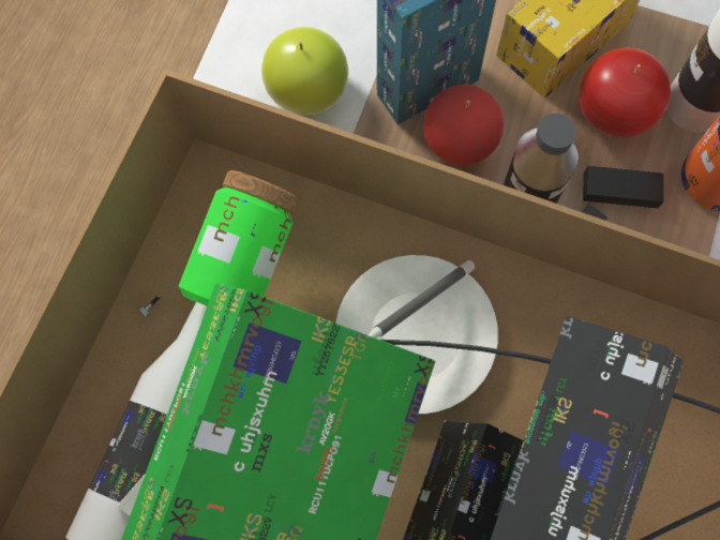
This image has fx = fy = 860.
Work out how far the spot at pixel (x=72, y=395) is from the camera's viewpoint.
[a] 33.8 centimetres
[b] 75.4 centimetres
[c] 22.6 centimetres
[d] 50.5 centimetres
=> b
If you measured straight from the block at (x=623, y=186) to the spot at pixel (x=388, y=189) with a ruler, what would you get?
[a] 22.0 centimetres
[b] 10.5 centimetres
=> a
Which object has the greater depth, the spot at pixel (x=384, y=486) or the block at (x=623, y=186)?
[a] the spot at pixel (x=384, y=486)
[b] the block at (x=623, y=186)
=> b
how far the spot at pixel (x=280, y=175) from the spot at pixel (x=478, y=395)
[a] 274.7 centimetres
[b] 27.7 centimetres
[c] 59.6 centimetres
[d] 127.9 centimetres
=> b
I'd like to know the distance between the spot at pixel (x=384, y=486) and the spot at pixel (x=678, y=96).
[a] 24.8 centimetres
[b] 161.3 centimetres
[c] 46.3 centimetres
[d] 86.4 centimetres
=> c
